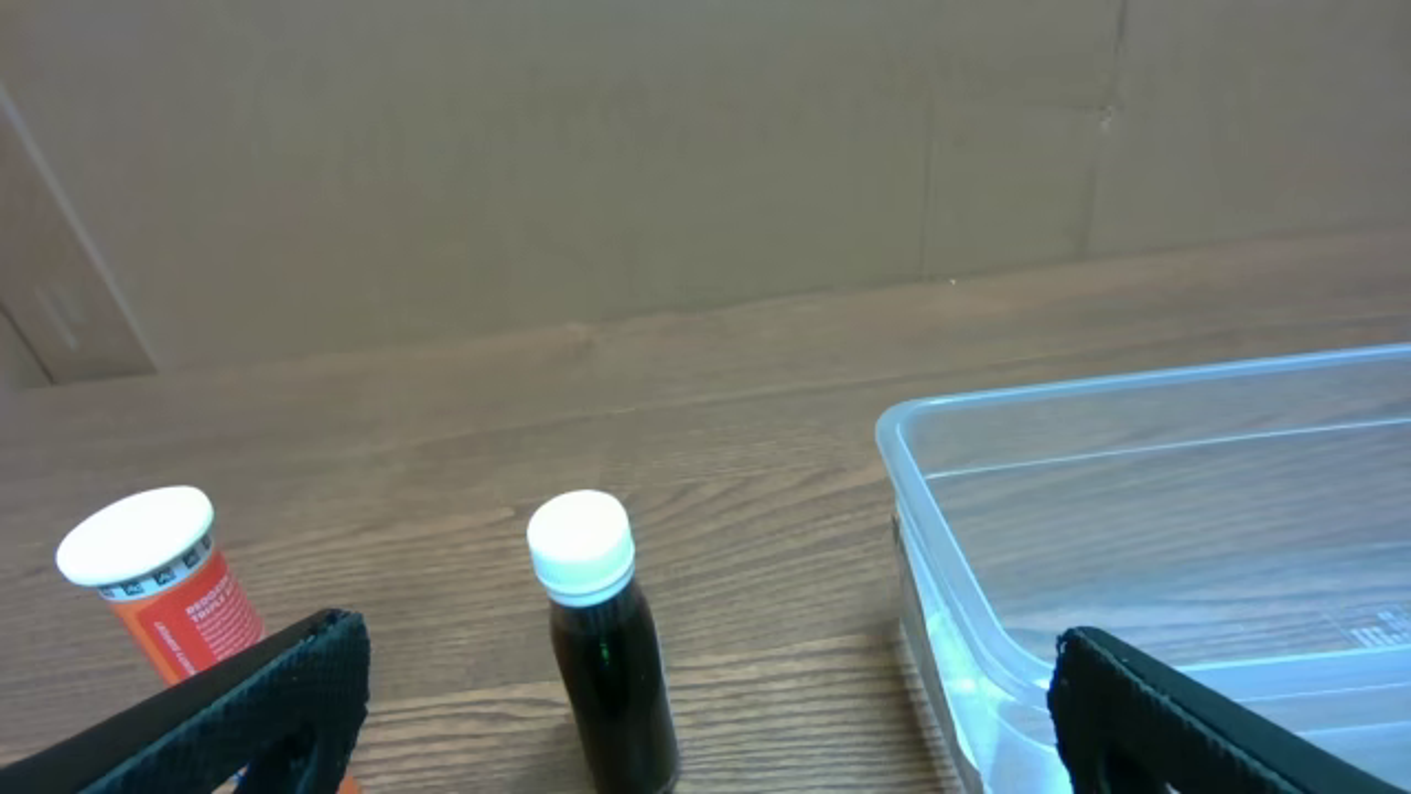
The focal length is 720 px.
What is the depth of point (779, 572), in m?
0.341
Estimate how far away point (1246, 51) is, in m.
0.553
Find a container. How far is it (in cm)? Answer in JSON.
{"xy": [1169, 506], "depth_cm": 29.6}
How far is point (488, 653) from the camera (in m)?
0.313
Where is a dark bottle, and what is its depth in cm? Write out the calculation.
Position in the image: (580, 530)
Endpoints: (555, 656), (656, 633)
Size in the image = √((656 - 555)² + (656 - 633)²) = 104 px
Physical size ≈ 3.1 cm
Distance from the camera = focal length × physical size / size in the image = 720 × 3.1 / 104 = 21.5 cm
